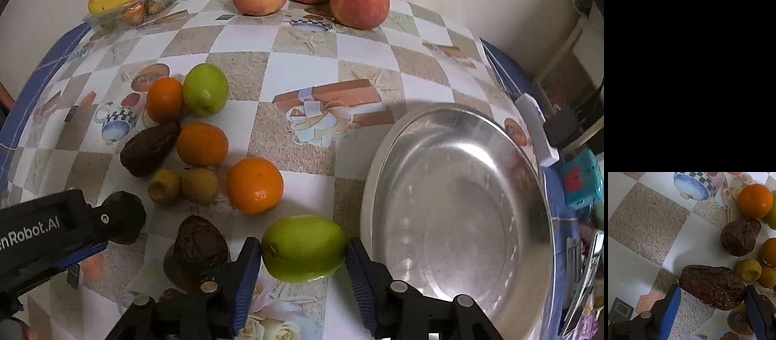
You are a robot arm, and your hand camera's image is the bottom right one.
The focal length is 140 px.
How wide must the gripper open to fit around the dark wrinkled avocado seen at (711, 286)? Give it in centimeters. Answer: roughly 3.3 cm
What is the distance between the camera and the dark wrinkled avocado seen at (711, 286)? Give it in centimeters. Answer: roughly 10.7 cm
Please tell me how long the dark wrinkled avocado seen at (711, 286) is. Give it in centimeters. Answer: roughly 5.5 cm
